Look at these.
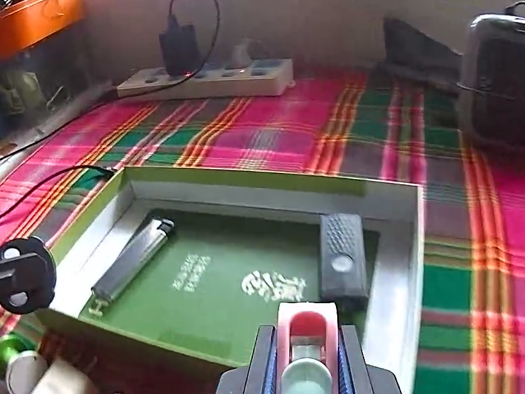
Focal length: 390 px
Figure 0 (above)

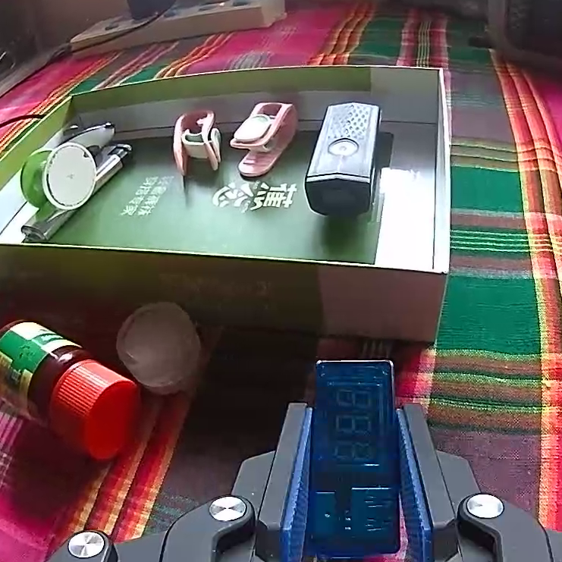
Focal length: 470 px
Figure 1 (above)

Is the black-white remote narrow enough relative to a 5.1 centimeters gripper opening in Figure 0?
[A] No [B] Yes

[B] Yes

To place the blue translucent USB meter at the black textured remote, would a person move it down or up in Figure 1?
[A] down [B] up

[B] up

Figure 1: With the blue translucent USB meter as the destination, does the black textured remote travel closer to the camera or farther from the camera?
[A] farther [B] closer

[B] closer

